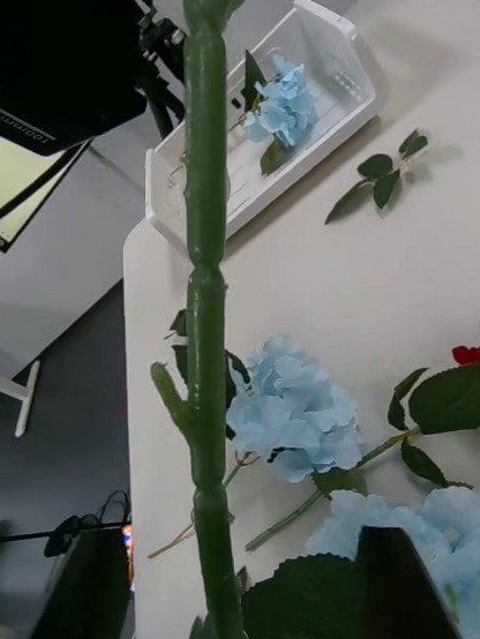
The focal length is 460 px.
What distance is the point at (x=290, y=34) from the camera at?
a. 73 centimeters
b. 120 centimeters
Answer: a
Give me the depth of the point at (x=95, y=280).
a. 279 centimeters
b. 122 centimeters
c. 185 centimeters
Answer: a
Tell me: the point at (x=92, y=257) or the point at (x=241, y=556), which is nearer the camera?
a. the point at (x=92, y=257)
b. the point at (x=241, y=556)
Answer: b
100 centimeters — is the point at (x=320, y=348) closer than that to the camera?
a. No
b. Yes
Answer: b
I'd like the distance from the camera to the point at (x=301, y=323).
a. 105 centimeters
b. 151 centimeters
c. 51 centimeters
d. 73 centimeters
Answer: c
